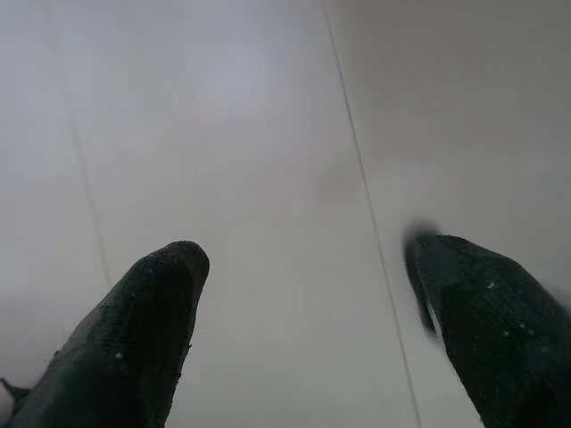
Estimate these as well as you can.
> hey which is further back, the spot at pixel <402, 325> or the spot at pixel <148, 283>
Tell me briefly.
The spot at pixel <402, 325>, by depth.
> hey which is further back, the spot at pixel <442, 259> or the spot at pixel <343, 155>
Tell me briefly.
The spot at pixel <343, 155>, by depth.
> Estimate the true distance between the spot at pixel <148, 283> and the spot at pixel <140, 345>. [inches] Tell me briefly.
Around 0.5 in, point to point.
> depth from camera for the spot at pixel <161, 320>
[inches] Tell me briefly.
2.8 in, roughly.
> From where this photo was taken, how far away is the spot at pixel <478, 256>, in inches? Tell me briefly.
Close to 3.0 in.
